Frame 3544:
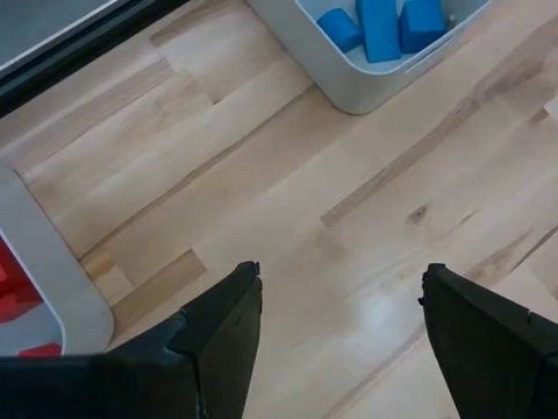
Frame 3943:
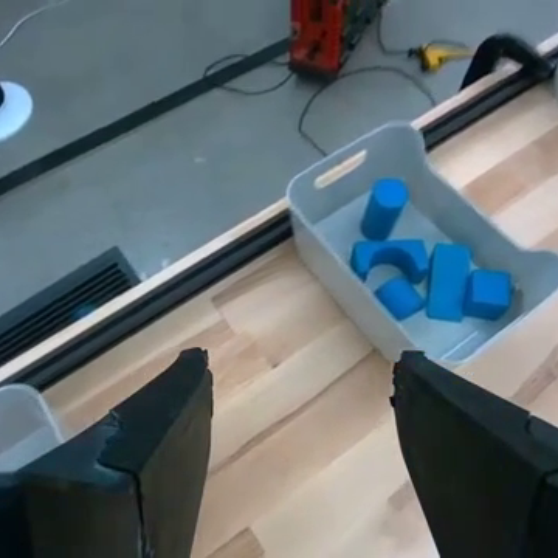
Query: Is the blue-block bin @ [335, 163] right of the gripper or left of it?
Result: Confirmed: right.
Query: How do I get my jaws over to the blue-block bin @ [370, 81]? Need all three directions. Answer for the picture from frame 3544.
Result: Move the gripper 0.031 meters to the right, 0.053 meters up and 0.171 meters forward.
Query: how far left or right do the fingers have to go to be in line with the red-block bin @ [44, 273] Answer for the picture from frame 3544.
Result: Roughly 0.171 meters to the left for the red-block bin @ [44, 273].
